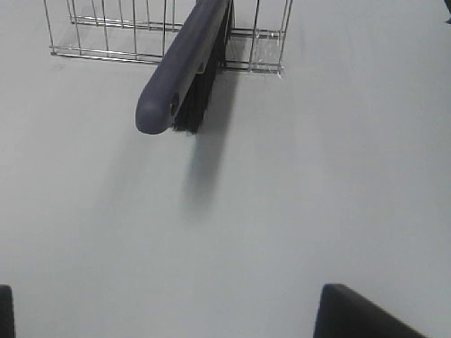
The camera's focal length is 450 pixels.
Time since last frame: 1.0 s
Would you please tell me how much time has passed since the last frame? The time since the last frame is 1.0 s.
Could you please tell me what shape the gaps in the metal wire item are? Roughly rectangular
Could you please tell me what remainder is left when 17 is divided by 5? The remainder is 2.
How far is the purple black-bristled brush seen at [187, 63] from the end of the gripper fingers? about 0.28 m
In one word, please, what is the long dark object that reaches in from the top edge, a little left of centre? Brush
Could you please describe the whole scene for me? A dark brush with black bristles lies on a plain, pale grey surface, reaching in from the top of the picture. A metal wire rack or basket is beside it at the top edge. Dark gripper tips show at the bottom corners, and most of the surface is empty.
